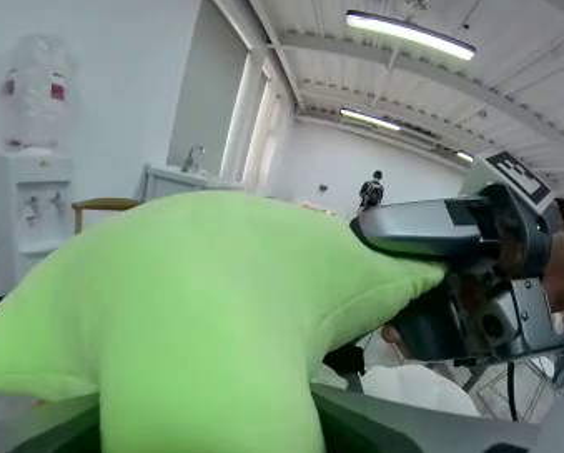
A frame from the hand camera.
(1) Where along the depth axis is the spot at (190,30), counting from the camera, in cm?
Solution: 165 cm
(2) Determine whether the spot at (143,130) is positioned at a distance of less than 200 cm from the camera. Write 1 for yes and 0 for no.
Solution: 1
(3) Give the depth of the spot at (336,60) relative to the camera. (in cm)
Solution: 352 cm
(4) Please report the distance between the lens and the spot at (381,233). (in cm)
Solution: 13 cm
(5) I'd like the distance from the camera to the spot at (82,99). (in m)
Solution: 0.97 m
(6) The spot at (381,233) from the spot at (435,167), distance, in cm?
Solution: 609 cm
